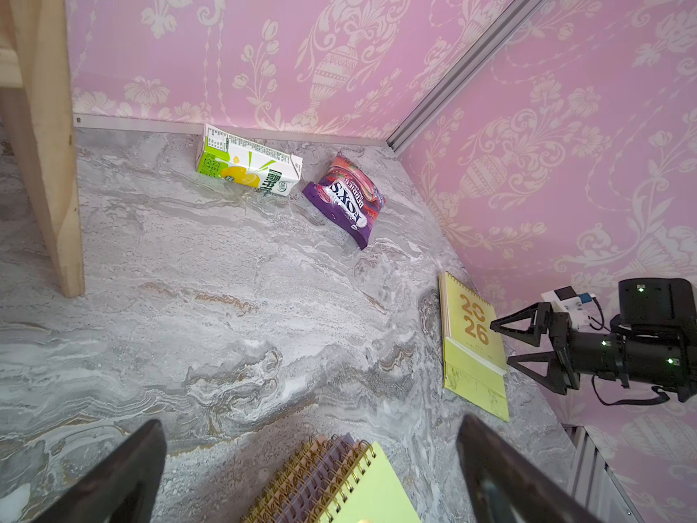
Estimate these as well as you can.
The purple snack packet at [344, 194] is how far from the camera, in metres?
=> 0.478
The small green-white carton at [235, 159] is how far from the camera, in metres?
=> 0.379
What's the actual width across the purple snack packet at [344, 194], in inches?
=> 4.4
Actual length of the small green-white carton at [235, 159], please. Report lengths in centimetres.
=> 13.7
